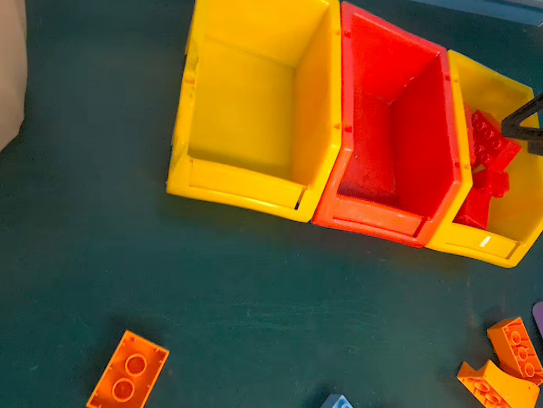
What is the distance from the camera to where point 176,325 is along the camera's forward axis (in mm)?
285

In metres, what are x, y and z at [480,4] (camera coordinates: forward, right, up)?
(0.580, 0.303, 0.265)

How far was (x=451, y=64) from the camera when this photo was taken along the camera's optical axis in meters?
0.384

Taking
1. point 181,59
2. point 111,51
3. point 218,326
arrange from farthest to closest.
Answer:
point 181,59 → point 111,51 → point 218,326

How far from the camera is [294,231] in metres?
0.350

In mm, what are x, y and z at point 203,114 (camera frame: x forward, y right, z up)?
(351, -60, 71)

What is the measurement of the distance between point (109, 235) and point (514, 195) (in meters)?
0.394

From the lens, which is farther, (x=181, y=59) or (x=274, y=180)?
(x=181, y=59)

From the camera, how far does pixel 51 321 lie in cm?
25.8

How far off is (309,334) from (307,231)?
8.7 cm

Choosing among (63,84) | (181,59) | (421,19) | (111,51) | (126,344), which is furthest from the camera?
(421,19)

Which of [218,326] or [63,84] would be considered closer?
[218,326]

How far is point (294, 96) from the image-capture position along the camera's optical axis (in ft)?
1.280

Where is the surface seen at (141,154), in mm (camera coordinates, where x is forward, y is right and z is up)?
(323, -107, 35)

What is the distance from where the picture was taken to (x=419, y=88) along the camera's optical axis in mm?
399

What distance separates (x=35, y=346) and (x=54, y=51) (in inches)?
8.53

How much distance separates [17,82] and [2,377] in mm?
171

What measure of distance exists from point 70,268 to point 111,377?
0.259 feet

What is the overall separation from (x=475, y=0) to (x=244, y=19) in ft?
1.301

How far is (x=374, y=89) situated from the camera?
1.390 ft

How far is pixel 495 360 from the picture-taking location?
385 mm

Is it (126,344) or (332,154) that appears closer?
(126,344)

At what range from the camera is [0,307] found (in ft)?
0.823
